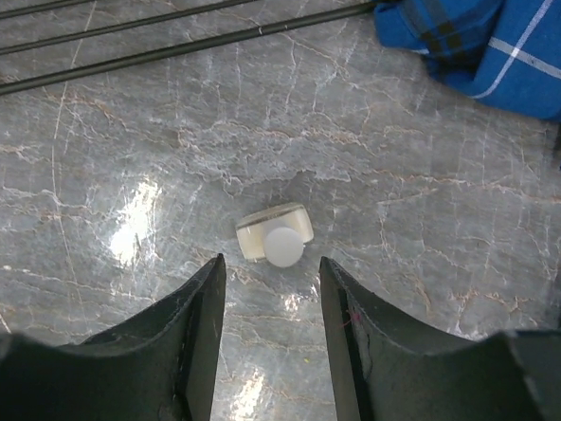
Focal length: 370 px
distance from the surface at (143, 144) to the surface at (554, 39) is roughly 8.0 in
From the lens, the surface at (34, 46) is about 7.4 in away.
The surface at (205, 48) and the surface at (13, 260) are 6.0 in apart.
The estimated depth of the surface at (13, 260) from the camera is 7.7 in.
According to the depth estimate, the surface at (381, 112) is 8.2 in from the camera.
